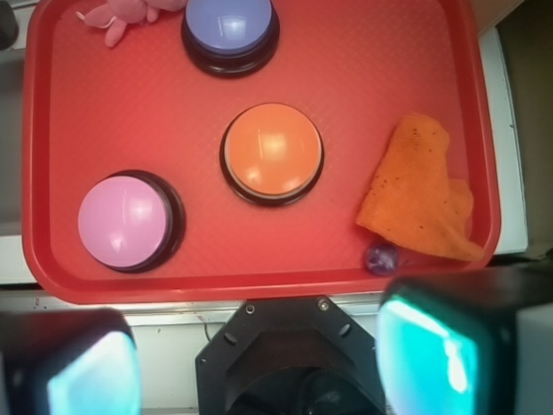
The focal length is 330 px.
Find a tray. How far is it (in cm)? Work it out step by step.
Pixel: (272, 242)
Opposite edges: (24, 138), (489, 124)
Size in the image = sqrt((489 - 24)**2 + (138 - 124)**2) = 465 px
Real size ~ 40.3 cm
Depth = focal length * real size / size in the image = 330 * 40.3 / 465 = 28.6 cm
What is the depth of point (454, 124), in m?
0.29
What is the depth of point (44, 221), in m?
0.27
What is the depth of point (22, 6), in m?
0.29
